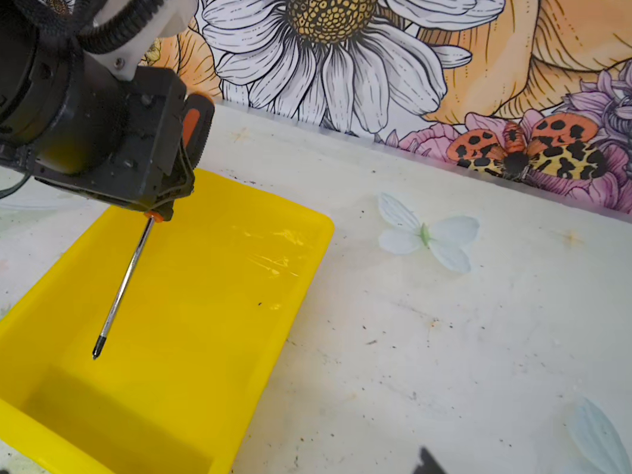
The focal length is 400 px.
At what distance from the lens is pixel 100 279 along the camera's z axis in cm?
30.7

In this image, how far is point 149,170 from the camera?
0.18 m

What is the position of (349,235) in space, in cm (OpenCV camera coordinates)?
(3.0, 0.1, 44.0)

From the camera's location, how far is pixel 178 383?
11.67 inches

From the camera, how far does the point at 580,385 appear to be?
0.38 meters

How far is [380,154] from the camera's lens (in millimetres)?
541

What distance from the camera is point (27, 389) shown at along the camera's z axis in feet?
0.83

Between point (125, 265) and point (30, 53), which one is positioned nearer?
point (30, 53)

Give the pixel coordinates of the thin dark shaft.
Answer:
(123, 287)

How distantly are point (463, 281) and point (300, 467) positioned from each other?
0.23 meters

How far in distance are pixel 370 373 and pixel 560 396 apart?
14.7 centimetres

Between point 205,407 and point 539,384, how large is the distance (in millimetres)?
268

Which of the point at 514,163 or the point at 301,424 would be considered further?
the point at 514,163

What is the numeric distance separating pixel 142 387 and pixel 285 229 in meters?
0.17

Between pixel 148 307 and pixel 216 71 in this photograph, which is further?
pixel 216 71

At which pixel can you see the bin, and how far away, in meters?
(0, 380), 0.225 meters

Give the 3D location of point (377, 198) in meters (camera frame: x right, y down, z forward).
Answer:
(0.063, -0.038, 0.486)

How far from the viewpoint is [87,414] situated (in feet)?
0.87

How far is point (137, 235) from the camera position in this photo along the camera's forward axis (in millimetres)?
345
